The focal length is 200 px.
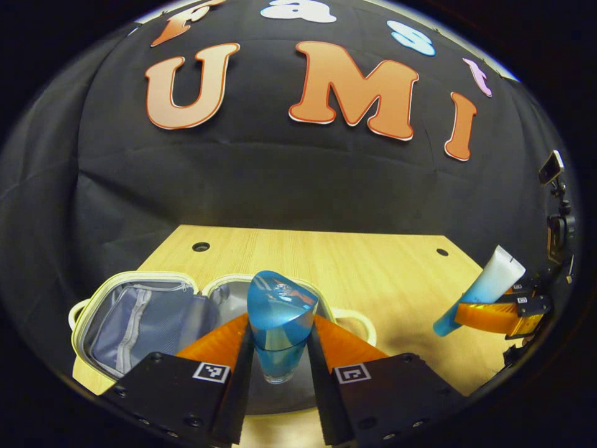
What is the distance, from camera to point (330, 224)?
70.5 cm

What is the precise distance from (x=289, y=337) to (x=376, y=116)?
24.74 inches

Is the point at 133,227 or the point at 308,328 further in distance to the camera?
the point at 133,227

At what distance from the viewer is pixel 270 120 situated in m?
0.485

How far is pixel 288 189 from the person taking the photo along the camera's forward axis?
61.8 centimetres

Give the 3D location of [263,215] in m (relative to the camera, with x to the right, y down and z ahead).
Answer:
(-0.117, -0.033, 0.669)

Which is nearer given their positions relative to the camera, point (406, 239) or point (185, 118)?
point (185, 118)

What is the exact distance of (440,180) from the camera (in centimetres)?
60.2

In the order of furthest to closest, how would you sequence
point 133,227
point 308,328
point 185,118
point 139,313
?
point 133,227 > point 185,118 > point 139,313 > point 308,328

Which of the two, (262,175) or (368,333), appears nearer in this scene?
(368,333)

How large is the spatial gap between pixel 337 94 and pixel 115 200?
0.909 m

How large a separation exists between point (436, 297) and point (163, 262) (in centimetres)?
80.4

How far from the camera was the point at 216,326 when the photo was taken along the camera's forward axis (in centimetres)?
30.4

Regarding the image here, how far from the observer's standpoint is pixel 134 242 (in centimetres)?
61.9

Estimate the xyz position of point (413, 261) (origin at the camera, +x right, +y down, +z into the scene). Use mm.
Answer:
(398, 141, 595)

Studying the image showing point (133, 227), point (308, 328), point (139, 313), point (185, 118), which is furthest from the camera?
point (133, 227)

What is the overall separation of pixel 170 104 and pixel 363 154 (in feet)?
2.053

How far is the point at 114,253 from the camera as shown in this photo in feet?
1.866

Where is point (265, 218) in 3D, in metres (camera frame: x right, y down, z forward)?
(-0.112, -0.021, 0.676)

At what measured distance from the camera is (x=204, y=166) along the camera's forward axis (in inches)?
21.65

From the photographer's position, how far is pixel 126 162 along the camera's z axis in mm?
491

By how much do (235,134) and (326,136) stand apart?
0.860ft

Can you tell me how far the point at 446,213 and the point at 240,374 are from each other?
926 mm
